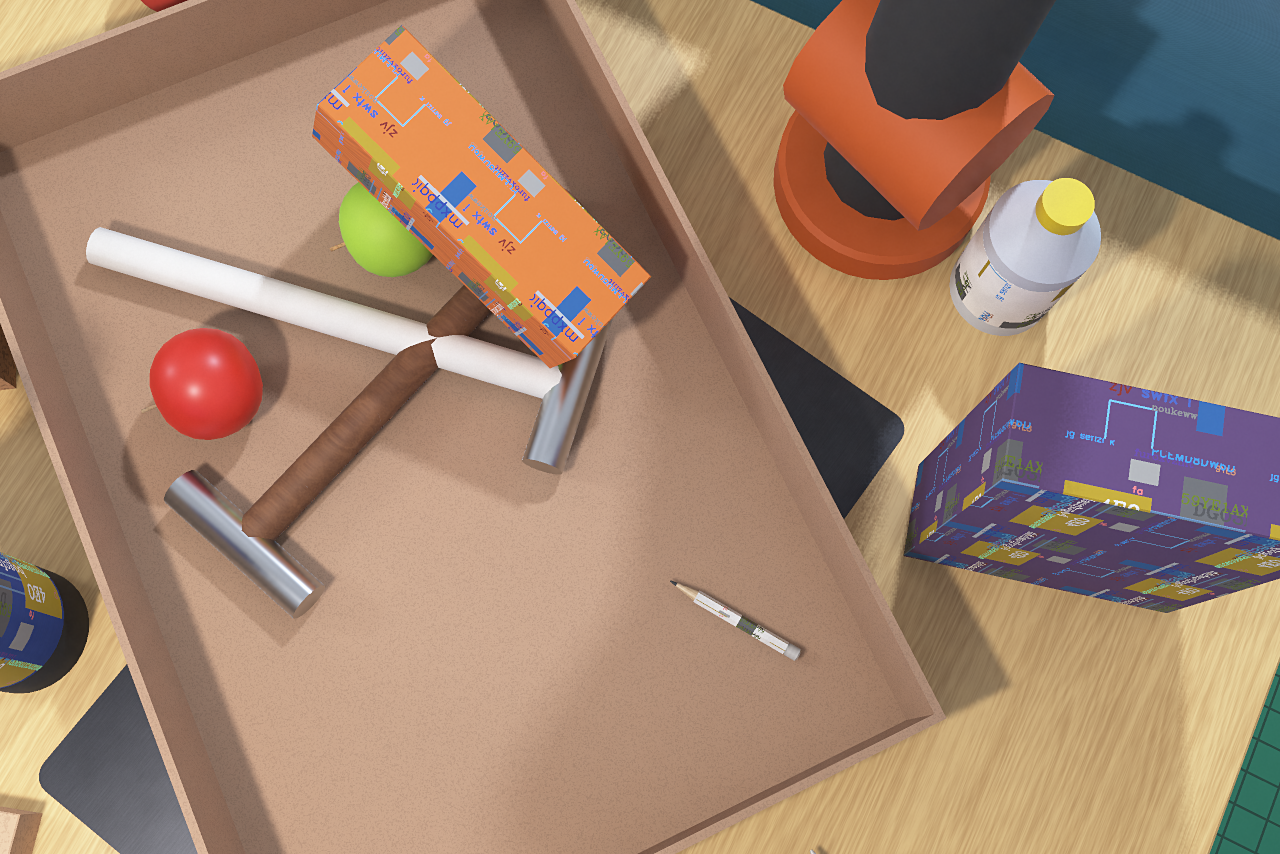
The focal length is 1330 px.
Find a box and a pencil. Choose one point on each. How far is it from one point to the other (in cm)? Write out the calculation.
Box: at (476, 199), depth ~ 76.0 cm
Pencil: at (740, 622), depth ~ 81.9 cm
Difference in the image plane ~ 29.4 cm
Depth difference = 81.9 - 76.0 = 5.9 cm
Straight-line distance = sqrt(difference in the image plane**2 + depth difference**2) = sqrt(29.4**2 + 5.9**2) = 30.0 cm
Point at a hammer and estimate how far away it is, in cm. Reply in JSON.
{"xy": [373, 332], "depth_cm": 84.4}
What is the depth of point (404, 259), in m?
0.835
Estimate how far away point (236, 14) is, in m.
0.874
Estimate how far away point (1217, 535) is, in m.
0.645
